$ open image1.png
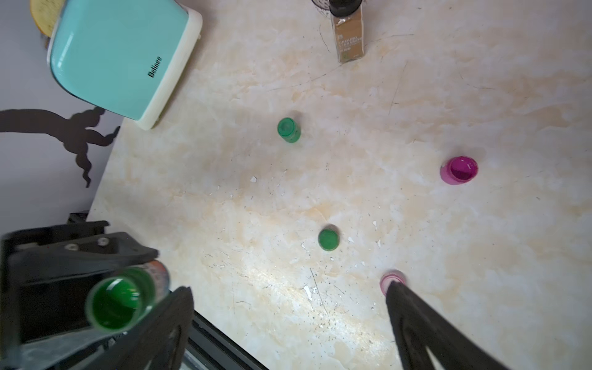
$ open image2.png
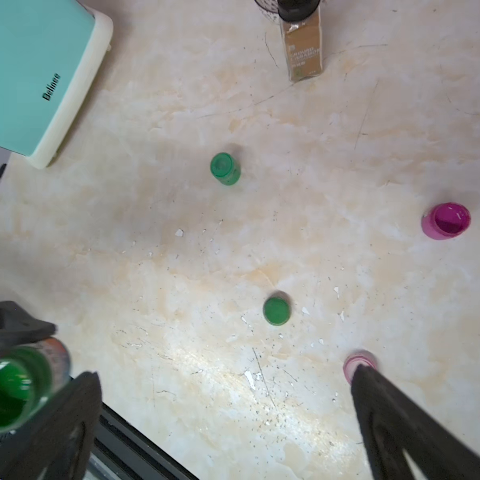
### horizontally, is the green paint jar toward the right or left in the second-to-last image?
left

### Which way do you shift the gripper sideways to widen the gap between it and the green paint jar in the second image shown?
right

